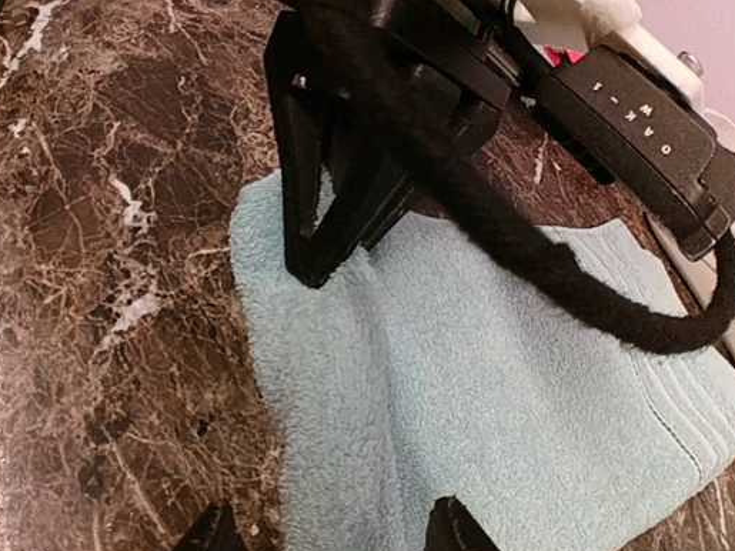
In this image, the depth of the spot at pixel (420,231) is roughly twenty-one centimetres.
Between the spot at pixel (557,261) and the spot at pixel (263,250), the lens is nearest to the spot at pixel (557,261).
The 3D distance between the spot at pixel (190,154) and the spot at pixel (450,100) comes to twelve centimetres.
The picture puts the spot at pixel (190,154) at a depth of twenty centimetres.
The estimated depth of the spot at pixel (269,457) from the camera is fourteen centimetres.
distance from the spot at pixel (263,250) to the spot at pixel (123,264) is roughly five centimetres
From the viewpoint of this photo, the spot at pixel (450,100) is twelve centimetres away.
